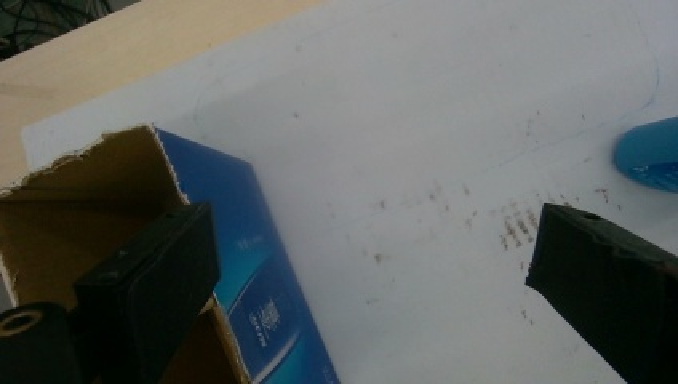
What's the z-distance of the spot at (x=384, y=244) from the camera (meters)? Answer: 0.323 m
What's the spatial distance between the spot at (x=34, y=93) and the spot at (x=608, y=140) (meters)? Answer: 0.566 m
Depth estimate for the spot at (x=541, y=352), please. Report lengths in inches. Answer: 12.4 in
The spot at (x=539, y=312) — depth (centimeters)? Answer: 31.4 cm
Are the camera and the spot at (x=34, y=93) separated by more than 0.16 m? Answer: Yes
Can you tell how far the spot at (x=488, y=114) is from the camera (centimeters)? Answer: 31.9 cm
